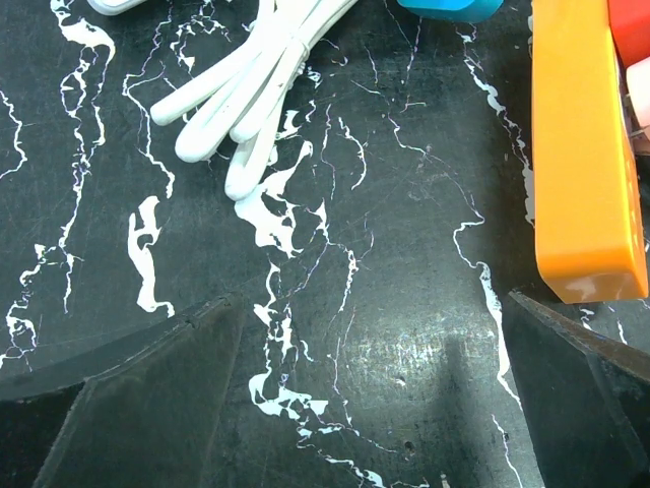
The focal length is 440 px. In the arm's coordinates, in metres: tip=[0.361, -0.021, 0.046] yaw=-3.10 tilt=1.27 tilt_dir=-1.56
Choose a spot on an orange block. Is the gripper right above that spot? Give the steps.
Orange block: pixel (590, 256)
Where the gripper would land: (364, 322)
Gap right in the picture ≈ 0.074 m
Gap up in the picture ≈ 0.013 m
Picture right, in the arm's axes = (cos(yaw), sin(yaw)) = (cos(-3.10), sin(-3.10)) = (-0.999, -0.042)
Picture up, in the arm's axes = (-sin(yaw), cos(yaw)) = (0.042, -0.999)
Move = gap right × picture right + gap up × picture up = 0.074 × (-0.999, -0.042) + 0.013 × (0.042, -0.999) = (-0.073, -0.016) m
Goal = tip + move = (0.361, -0.021) + (-0.073, -0.016) = (0.288, -0.037) m
Length of the move = √((-0.073)² + (-0.016)²) = 0.075 m
Lined up (within 0.02 m)? 0.075 ≥ 0.02, so no
